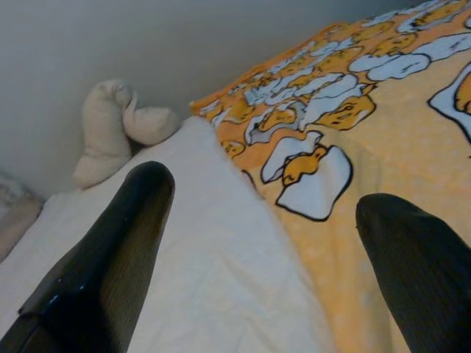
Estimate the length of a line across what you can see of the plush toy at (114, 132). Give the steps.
Real size: about 27.5 cm
Edges: (89, 94), (131, 156)
Size in the image = sqrt((131 - 89)^2 + (156 - 94)^2) = 75 px
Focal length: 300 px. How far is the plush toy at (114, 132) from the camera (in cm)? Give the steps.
Depth = focal length * real size / size in the image = 300 * 27.5 / 75 = 110.0 cm
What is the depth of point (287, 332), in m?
0.302
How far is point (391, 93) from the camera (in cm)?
55.7
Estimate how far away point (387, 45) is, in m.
0.770
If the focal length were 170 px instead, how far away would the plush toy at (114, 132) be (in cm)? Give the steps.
Depth = focal length * real size / size in the image = 170 * 27.5 / 75 = 62.3 cm
